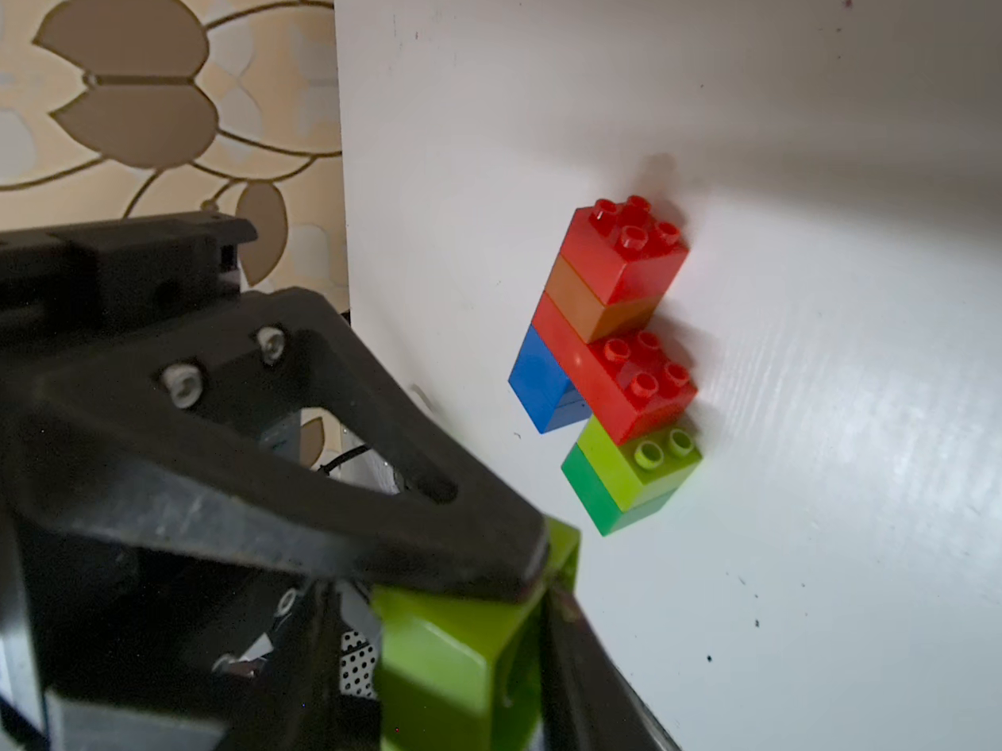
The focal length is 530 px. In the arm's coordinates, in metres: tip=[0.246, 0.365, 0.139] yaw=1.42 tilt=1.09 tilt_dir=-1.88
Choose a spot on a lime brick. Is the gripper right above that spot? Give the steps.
Lime brick: at (456, 676)
Where the gripper would land: (840, 435)
Gap right in the image ≈ 0.013 m (measured parallel to the ground, though from here the point appears left of the landing spot)
Gap up in the image ≈ 0.003 m
Image right, in the arm's axes = (cos(yaw), sin(yaw)) = (cos(1.42), sin(1.42)) = (0.150, 0.989)
Image up, in the arm's axes = (-sin(yaw), cos(yaw)) = (-0.989, 0.150)
Move = gap right × image right + gap up × image up = 0.013 × (0.150, 0.989) + 0.003 × (-0.989, 0.150) = (-0.001, 0.013) m
New position = tip + move = (0.246, 0.365) + (-0.001, 0.013) = (0.245, 0.378) m
Length of the move = √((-0.001)² + 0.013²) = 0.013 m
Lined up (within 0.02 m)? 0.013 < 0.02, so yes
